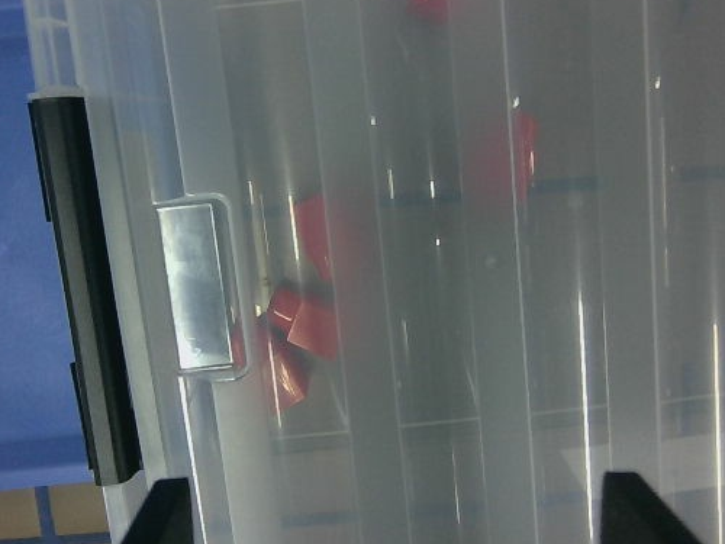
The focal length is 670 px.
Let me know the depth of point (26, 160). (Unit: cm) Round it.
Maybe 45 centimetres.
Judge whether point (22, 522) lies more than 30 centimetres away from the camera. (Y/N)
Y.
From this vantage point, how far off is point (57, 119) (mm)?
Maybe 272 millimetres.
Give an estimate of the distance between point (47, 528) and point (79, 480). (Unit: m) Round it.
It's about 0.07 metres.
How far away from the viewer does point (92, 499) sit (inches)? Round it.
Approximately 20 inches.
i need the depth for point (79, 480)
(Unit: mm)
Point (79, 480) sits about 475 millimetres away.
